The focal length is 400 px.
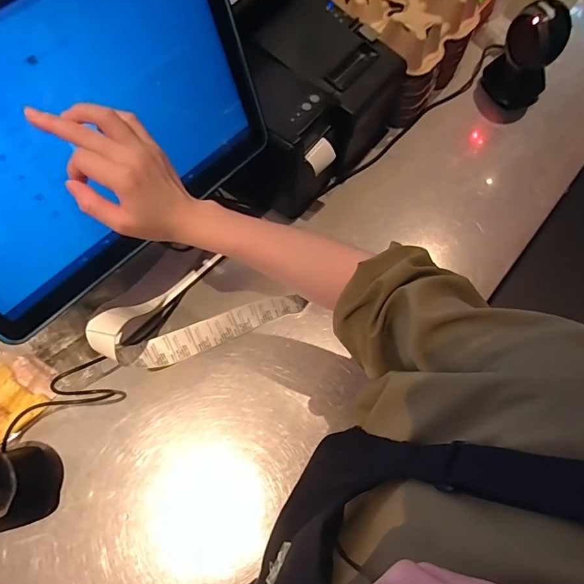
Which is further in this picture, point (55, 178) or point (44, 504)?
point (44, 504)

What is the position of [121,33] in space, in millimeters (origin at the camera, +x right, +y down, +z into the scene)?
(-153, -226, 413)

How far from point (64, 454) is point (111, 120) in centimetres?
41.1

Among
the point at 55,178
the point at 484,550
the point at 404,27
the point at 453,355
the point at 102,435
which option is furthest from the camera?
the point at 404,27

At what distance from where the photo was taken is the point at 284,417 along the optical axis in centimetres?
52.8

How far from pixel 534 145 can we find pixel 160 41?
656mm

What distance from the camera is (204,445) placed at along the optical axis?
1.727ft

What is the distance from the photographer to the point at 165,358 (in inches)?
21.99

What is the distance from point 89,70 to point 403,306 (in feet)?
1.159

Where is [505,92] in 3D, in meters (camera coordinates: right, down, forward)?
(0.379, -0.340, 0.761)

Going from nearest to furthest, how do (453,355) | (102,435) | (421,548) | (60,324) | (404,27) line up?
(421,548) < (453,355) < (102,435) < (60,324) < (404,27)

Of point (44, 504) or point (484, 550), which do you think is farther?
point (44, 504)

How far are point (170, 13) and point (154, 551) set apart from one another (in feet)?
1.906

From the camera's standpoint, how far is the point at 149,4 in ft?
1.362

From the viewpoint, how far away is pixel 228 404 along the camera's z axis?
0.547m

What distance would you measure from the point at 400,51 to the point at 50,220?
21.29 inches

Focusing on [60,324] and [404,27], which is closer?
[60,324]

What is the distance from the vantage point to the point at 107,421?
0.532m

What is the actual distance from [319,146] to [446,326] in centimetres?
38.7

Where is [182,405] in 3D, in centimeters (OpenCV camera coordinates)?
(-15.4, 16.5, 54.9)

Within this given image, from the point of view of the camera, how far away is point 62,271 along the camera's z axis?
1.436 ft

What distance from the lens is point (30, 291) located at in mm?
421

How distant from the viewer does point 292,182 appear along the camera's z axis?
0.589 m
